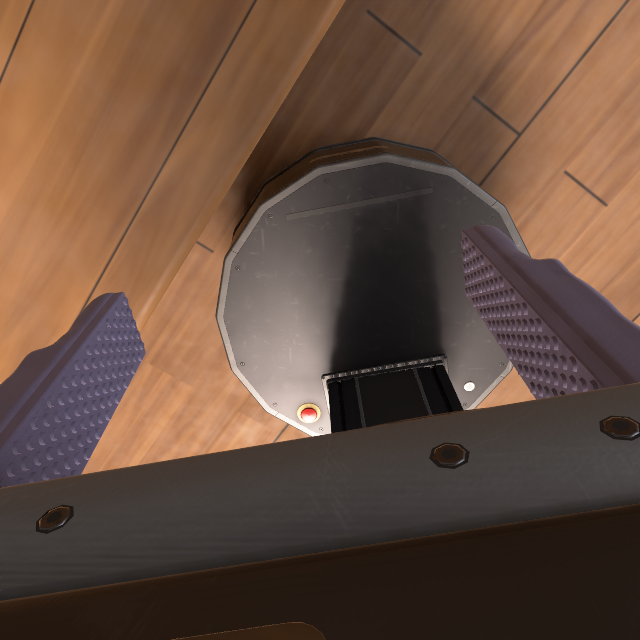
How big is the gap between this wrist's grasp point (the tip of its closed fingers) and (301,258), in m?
0.797

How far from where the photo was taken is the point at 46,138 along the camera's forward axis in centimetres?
40.6

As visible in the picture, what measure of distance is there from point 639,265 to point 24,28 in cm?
128.8

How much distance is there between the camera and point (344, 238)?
3.155 ft

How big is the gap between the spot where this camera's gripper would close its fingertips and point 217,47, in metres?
0.274

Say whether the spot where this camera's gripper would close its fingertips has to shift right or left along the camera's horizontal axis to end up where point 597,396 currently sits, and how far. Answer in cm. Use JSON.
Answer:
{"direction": "right", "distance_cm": 4.4}

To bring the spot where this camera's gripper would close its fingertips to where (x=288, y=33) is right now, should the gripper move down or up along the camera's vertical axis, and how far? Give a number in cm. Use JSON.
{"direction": "up", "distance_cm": 18.7}

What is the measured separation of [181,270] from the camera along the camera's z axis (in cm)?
124.4

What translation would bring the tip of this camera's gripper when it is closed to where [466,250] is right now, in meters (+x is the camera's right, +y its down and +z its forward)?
(0.053, -0.013, -0.012)

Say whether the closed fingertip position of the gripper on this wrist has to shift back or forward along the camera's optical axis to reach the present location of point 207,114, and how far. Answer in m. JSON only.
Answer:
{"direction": "forward", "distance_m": 0.216}

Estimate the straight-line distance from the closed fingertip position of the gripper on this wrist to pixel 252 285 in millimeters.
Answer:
819

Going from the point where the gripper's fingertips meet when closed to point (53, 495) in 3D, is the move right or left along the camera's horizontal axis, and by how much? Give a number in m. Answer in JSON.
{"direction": "left", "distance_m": 0.028}

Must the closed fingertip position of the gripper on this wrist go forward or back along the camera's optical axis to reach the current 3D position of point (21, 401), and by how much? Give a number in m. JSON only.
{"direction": "back", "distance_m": 0.061}

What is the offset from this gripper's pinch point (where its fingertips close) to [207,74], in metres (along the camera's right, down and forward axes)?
(-0.071, -0.164, 0.205)

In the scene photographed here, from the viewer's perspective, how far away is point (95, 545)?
6.5 cm

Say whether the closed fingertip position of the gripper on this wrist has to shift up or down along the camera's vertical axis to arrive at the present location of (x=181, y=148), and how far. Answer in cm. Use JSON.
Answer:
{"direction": "up", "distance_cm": 11.8}

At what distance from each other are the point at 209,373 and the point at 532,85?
947 millimetres

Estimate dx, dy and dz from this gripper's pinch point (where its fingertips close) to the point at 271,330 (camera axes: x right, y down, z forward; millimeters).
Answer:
(-83, 28, 849)

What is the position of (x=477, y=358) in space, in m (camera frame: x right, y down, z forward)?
(0.304, 0.074, 1.071)

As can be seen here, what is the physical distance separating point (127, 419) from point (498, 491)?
1462mm
